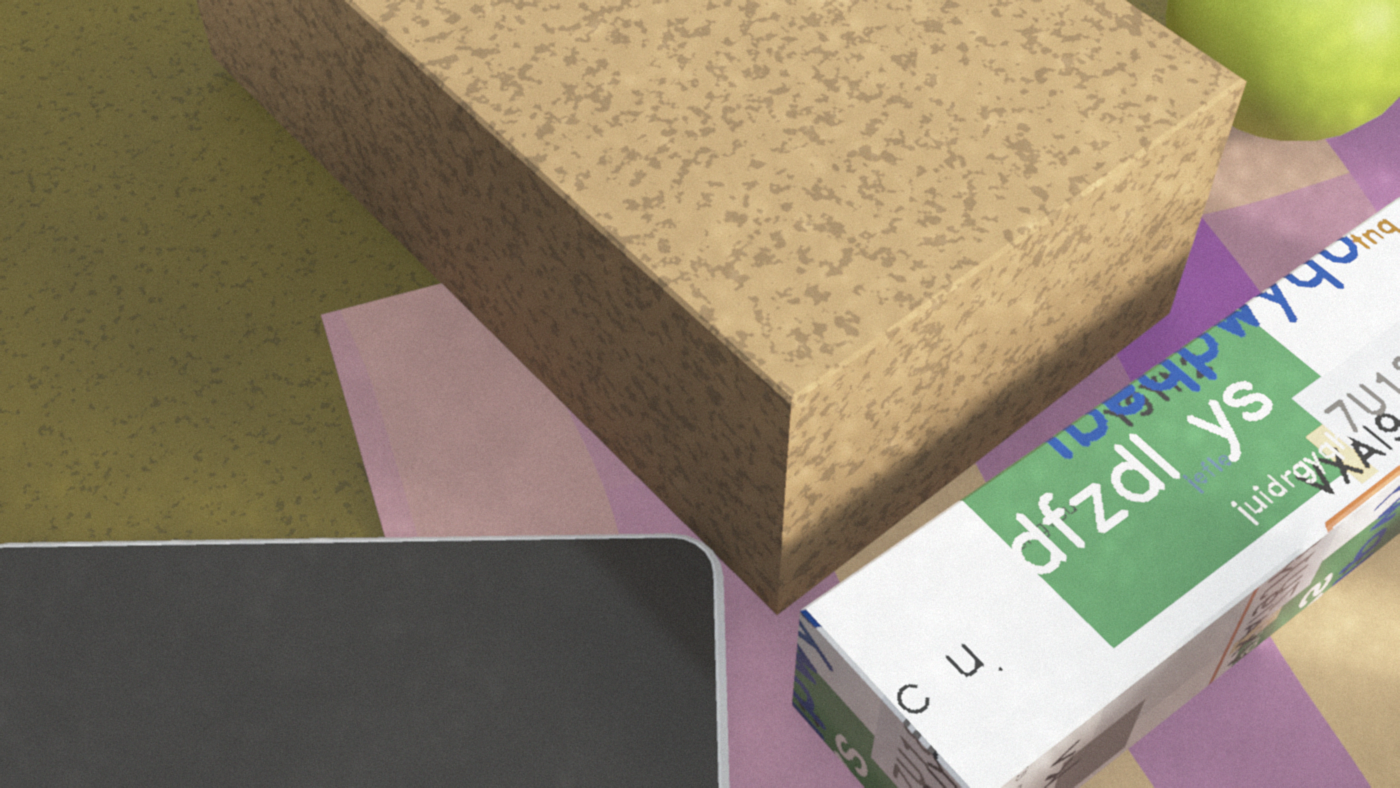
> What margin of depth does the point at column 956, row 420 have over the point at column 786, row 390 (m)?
approximately 0.056 m
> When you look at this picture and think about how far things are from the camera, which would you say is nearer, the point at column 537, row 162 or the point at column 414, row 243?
the point at column 537, row 162
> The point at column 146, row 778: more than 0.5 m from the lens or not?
nope
